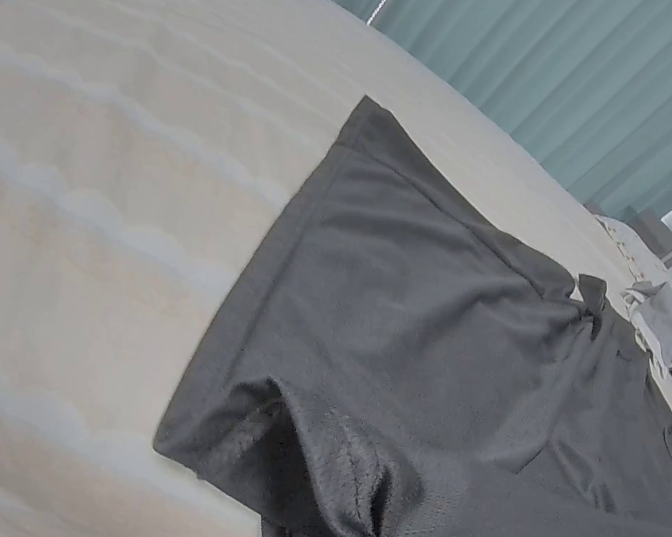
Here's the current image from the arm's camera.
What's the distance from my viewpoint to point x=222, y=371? Approx. 0.126 m.
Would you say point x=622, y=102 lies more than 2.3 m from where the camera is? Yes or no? No.
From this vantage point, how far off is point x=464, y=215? Approx. 0.339 m.
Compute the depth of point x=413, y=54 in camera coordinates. Approx. 1.478 m.
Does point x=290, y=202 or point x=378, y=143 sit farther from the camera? Point x=378, y=143.
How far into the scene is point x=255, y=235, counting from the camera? Approx. 0.181 m.
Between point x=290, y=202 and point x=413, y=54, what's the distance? Approx. 1.564 m.
